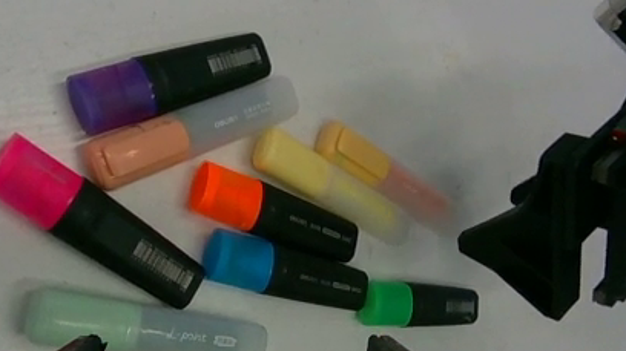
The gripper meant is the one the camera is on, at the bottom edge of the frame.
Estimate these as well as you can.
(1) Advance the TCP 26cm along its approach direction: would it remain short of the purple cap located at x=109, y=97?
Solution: No
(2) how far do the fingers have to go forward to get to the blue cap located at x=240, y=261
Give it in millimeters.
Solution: 107mm
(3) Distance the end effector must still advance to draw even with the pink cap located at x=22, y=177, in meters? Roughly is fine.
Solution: 0.09m
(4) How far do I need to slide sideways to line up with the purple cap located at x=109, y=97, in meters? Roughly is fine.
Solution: Left by 0.06m
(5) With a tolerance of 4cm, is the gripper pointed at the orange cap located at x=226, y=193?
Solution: No
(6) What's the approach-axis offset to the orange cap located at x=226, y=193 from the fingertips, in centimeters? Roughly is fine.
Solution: 13cm
